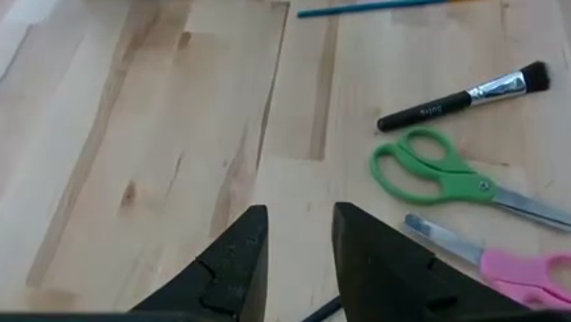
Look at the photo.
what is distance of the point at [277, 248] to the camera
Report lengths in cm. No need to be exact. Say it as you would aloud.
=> twenty-seven centimetres
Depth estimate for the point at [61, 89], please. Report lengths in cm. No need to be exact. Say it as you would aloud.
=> thirty-three centimetres
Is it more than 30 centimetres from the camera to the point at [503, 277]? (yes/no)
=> no
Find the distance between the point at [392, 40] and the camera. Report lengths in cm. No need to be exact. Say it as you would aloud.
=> thirty-five centimetres
